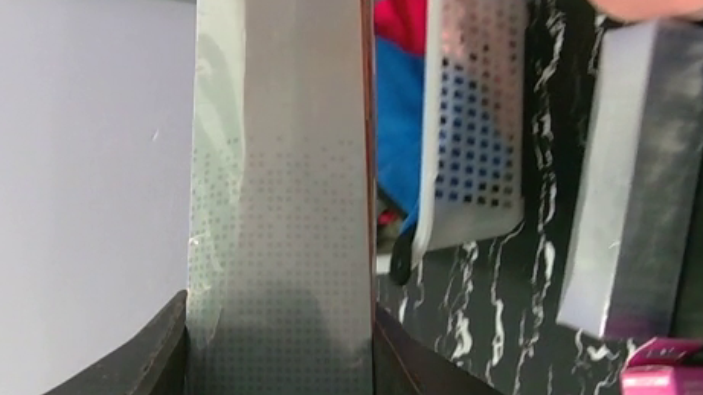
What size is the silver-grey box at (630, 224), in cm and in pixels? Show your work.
Physical span ≈ 16.7 cm
Edges: (612, 337), (665, 20)
Span in pixels = √((665 - 612)² + (337 - 20)²) = 321 px
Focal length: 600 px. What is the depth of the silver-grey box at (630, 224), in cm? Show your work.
Depth = focal length × physical span / span in pixels = 600 × 16.7 / 321 = 31.2 cm
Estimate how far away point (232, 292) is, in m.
0.119
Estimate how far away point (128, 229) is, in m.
0.754
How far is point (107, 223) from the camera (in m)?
0.748
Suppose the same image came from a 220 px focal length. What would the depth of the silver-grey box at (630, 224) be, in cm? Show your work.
Depth = focal length × physical span / span in pixels = 220 × 16.7 / 321 = 11.4 cm
